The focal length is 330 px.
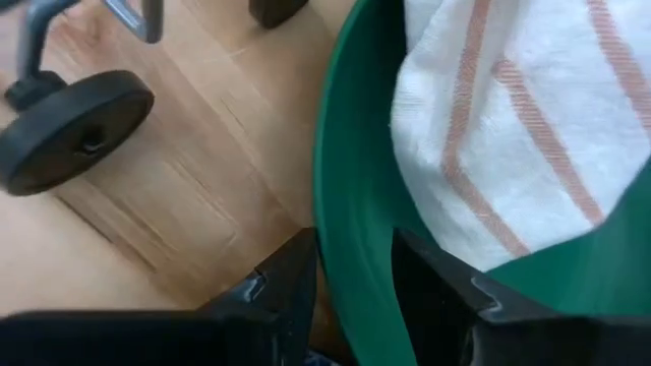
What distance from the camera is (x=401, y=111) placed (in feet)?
0.38

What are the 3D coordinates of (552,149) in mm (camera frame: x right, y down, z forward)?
(80, -12, 115)

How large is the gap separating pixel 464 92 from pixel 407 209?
0.172 ft

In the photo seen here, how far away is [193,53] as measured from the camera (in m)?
0.12

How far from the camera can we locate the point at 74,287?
103mm

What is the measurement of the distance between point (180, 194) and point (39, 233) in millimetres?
42

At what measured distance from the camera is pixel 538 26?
9.6 cm

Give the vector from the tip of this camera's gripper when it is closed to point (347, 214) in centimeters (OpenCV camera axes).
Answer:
(-0.2, -0.7, 1.3)

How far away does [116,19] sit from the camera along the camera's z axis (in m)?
0.12

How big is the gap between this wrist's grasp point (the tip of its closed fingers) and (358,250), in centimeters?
1.5

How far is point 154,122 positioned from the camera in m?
0.12

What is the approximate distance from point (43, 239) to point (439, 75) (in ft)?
0.45

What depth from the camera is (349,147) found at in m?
0.12

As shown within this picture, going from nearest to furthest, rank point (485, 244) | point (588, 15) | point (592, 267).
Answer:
1. point (588, 15)
2. point (485, 244)
3. point (592, 267)

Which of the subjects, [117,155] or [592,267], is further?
[592,267]

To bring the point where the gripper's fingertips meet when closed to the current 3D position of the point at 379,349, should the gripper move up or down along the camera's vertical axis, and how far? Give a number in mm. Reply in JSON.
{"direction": "down", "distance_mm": 39}

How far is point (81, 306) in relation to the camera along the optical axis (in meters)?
0.10

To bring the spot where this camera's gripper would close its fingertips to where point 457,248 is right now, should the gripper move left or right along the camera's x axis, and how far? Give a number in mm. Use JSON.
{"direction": "right", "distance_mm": 42}

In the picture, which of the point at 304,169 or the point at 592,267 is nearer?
the point at 304,169

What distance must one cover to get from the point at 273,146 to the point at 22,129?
0.08 meters

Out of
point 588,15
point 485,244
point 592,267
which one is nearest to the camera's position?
point 588,15

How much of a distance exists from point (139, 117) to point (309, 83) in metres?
0.07

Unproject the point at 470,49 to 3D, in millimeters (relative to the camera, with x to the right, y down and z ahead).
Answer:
(47, -44, 107)

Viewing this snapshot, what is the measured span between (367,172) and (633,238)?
0.17 m

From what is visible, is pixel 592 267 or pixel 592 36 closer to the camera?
pixel 592 36

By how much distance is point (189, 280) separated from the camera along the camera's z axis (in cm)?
11.7

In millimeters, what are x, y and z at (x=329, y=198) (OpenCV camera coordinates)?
(1, 5, 111)
